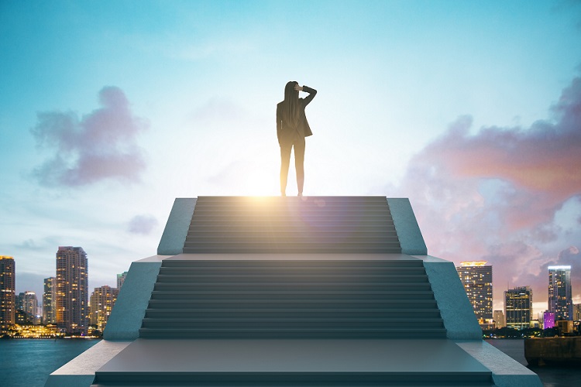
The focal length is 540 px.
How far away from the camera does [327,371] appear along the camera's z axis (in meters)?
6.58

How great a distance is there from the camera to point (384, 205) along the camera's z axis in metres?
14.6

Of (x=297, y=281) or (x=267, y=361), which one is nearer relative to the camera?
(x=267, y=361)

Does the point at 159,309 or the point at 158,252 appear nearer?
the point at 159,309

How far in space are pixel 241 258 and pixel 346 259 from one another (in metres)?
2.06

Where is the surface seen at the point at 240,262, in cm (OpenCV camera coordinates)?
(-95, 132, 1033)

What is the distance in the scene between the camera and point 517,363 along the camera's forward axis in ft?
23.7

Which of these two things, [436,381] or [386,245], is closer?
[436,381]

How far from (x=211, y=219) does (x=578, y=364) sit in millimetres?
71821

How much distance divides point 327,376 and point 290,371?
0.46 meters

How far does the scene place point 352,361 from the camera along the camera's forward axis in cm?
705

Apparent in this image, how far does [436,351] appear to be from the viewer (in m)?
7.77

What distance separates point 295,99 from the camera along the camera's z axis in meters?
15.3

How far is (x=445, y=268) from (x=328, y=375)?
4.38 meters

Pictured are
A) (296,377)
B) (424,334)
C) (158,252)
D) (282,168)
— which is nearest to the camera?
(296,377)

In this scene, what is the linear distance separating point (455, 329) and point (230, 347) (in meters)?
3.68

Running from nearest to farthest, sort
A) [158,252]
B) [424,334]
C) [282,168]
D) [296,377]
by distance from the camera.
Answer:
[296,377] → [424,334] → [158,252] → [282,168]

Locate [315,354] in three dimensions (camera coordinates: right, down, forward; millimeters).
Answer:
(349, 2228, 7523)

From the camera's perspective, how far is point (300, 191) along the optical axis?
52.5 ft

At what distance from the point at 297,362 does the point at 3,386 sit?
8168 cm

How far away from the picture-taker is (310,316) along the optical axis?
29.8 feet

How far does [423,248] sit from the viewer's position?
12570mm

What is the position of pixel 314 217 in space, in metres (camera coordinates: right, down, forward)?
(0.60, 0.60, 13.80)
